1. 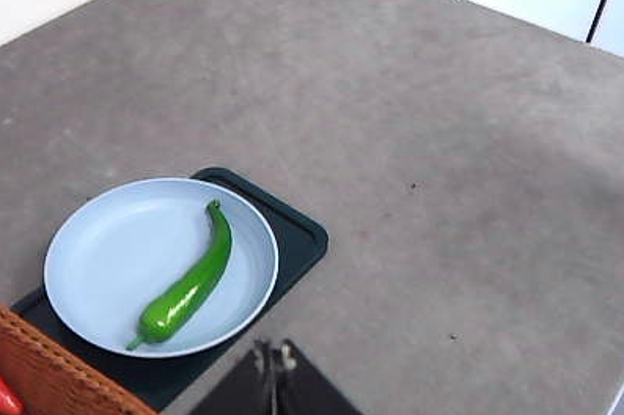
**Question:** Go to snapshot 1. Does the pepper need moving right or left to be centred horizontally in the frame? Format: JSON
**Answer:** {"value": "right"}

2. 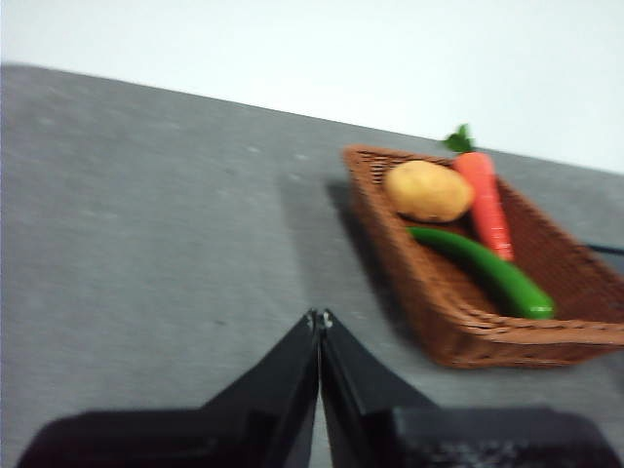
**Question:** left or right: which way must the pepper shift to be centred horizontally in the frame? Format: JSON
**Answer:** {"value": "left"}

